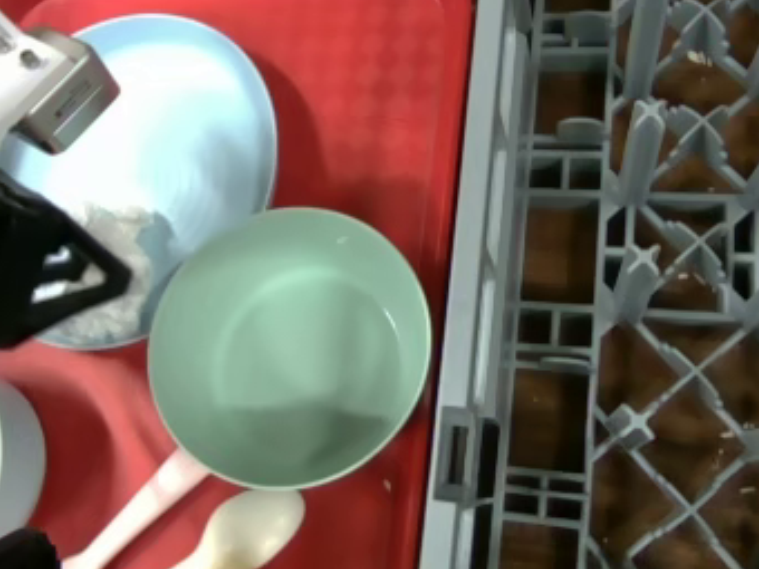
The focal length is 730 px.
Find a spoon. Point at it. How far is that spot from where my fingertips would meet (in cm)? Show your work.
Where the fingertips would meet: at (400, 566), depth ≈ 9.5 cm
Spoon: at (257, 518), depth ≈ 33.2 cm
Ahead = object depth − fingertip depth = 33.2 − 9.5 = 23.7 cm
Right of the fingertips ≈ -6.6 cm
Down from the fingertips ≈ 6.5 cm
Total distance = √(ahead² + right² + down²) = √(23.7² + (-6.6)² + 6.5²) = 25.4 cm
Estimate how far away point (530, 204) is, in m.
0.335
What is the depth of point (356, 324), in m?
0.344
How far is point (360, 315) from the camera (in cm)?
34.4
